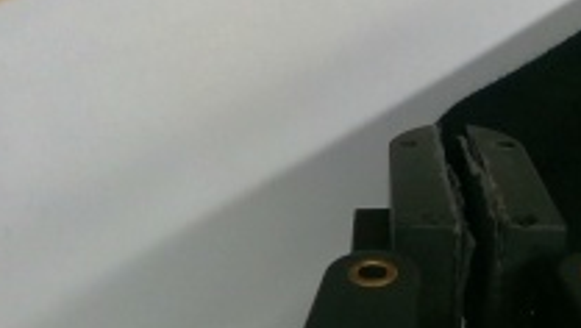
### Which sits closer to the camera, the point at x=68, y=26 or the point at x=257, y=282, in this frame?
That's the point at x=257, y=282.

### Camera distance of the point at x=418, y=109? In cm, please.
22.0 cm from the camera.

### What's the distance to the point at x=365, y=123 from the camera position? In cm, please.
22.0 cm or so.

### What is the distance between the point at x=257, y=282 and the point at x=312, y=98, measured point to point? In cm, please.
I'd say 7.0 cm.

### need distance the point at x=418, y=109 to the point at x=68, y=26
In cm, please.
The distance is about 14.0 cm.

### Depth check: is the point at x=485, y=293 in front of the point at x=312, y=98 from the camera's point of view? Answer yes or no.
yes

